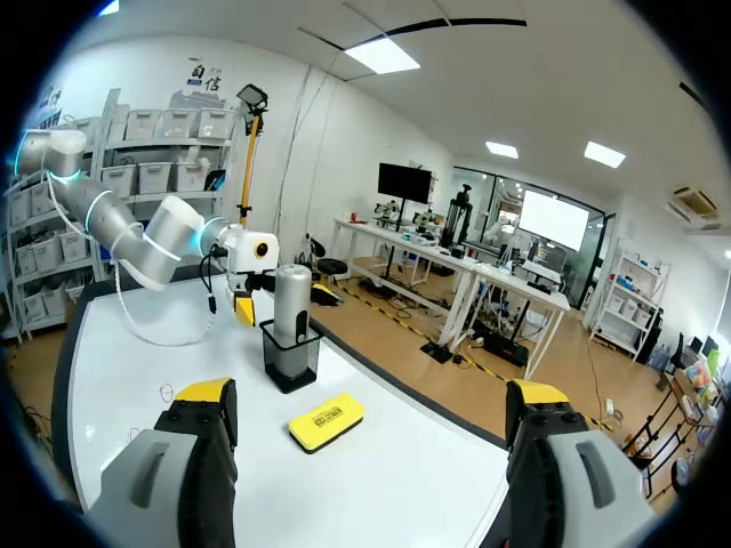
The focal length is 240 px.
Report the depth value at point (337, 209). (in m) A rough figure will do.
3.1
Quick one: depth of point (268, 332), in m? A rough figure will do.
0.4
Give the depth of point (288, 107) relative to the camera. (in m) A rough figure will do.
2.0
Of the two, point (538, 290) and point (297, 249), which one is farther back?
point (297, 249)
